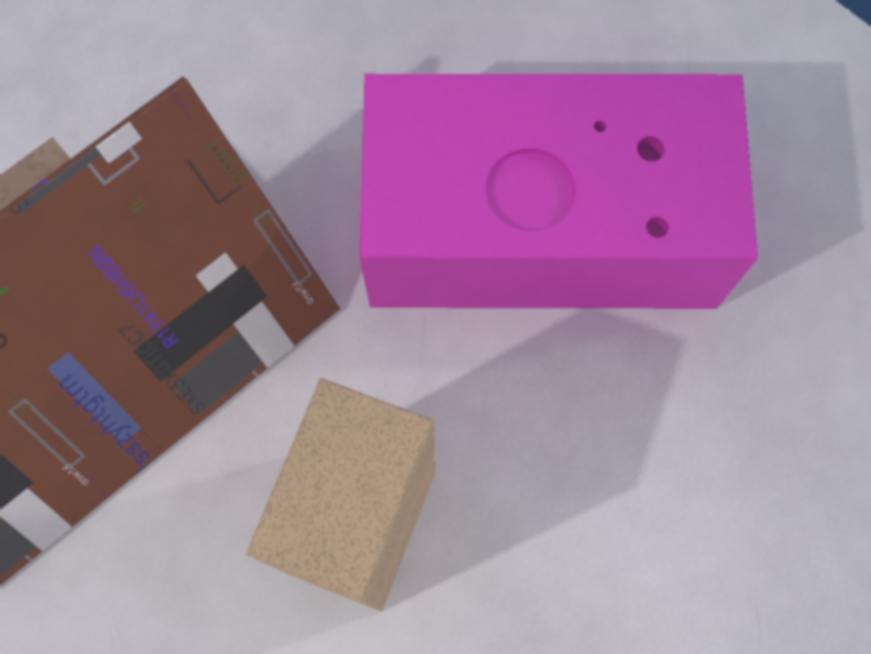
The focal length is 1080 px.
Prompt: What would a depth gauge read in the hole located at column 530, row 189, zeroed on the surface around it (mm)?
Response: 3 millimetres

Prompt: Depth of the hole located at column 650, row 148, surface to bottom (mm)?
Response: 10 millimetres

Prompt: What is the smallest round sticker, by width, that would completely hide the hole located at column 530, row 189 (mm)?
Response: 30 millimetres

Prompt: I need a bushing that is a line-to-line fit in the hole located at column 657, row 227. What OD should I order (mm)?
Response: 7 millimetres

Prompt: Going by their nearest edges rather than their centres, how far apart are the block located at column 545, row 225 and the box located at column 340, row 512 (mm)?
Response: 50 millimetres

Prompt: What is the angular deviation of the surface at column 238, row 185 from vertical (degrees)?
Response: 35°

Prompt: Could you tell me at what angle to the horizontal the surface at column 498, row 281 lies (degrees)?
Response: 90°

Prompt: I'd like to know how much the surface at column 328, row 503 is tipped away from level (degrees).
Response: 0°

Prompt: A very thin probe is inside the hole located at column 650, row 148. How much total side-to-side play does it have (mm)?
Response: 9 millimetres

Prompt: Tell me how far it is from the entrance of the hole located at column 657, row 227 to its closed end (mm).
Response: 7 millimetres

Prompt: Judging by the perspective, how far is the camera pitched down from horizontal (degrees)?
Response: 74°

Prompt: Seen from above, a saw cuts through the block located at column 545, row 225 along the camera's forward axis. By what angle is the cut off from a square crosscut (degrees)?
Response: 0°

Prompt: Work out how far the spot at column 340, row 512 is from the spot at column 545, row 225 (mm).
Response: 124 millimetres

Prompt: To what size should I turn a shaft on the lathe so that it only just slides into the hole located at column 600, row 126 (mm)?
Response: 4 millimetres

